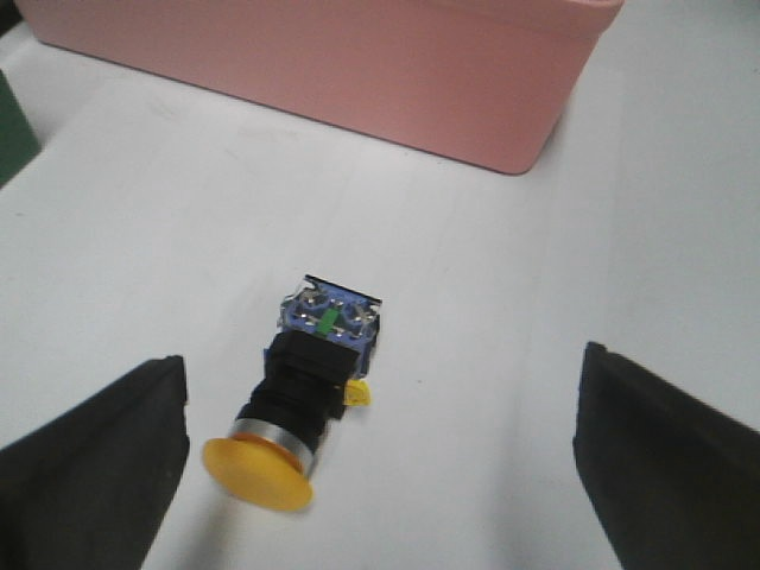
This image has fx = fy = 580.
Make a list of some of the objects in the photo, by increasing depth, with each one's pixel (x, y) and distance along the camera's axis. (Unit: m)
1. pink plastic bin: [486, 83], 0.254 m
2. dark green object: [19, 145], 0.269 m

